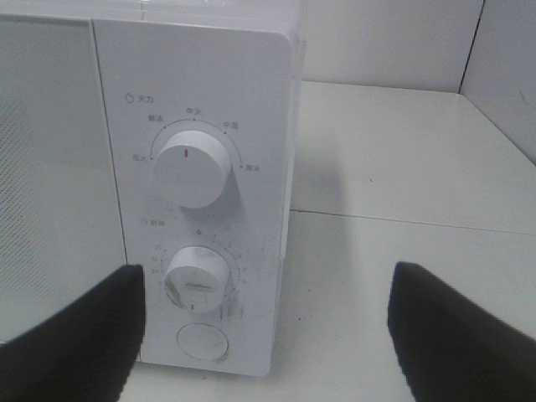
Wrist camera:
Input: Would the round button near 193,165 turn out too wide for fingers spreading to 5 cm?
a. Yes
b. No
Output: b
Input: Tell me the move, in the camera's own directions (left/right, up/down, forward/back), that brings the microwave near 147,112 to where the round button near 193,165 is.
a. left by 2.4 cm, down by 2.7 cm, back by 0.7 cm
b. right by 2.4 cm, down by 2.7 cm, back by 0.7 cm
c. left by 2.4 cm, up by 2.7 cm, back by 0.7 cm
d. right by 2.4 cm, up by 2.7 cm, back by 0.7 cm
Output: b
